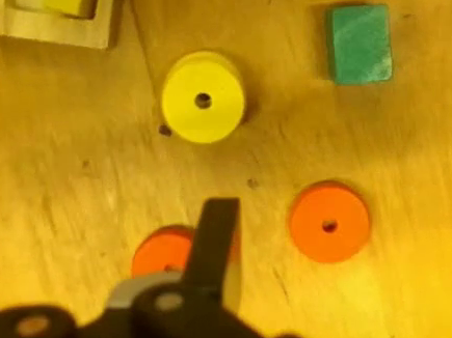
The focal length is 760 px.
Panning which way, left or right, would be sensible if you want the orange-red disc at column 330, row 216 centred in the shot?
right
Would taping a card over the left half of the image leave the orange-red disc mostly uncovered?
yes
